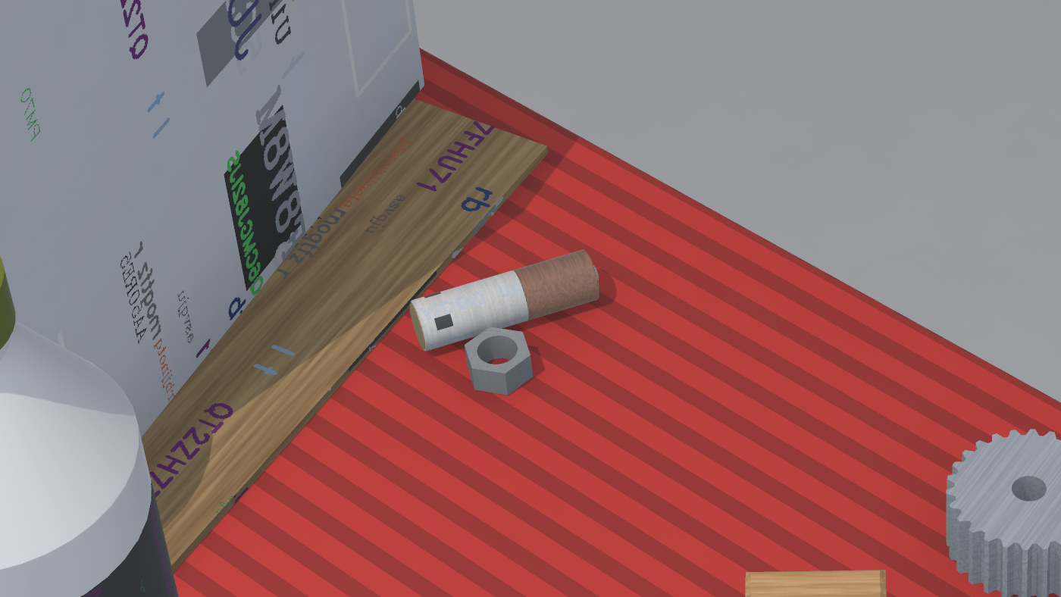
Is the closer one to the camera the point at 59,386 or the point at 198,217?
the point at 59,386

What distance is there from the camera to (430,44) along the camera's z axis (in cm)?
223.8

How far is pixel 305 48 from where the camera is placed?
3.137ft

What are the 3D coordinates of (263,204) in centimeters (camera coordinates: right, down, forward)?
(-7.3, -2.5, 95.9)

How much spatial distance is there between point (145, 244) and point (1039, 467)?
23.4cm

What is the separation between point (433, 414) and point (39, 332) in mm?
117

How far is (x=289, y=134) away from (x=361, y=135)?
43mm

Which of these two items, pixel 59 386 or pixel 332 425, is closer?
pixel 59 386

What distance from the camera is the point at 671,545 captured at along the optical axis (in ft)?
2.936

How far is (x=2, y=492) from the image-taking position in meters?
0.738

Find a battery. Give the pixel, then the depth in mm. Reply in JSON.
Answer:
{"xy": [505, 299], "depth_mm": 947}

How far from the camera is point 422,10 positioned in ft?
7.424

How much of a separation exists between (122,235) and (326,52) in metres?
0.100

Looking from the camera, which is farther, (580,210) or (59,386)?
(580,210)

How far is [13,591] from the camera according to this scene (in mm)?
746

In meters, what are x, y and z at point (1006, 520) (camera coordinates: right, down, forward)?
(0.117, 0.054, 0.866)

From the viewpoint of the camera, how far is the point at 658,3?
224.8cm

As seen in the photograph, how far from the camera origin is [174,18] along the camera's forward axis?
889mm
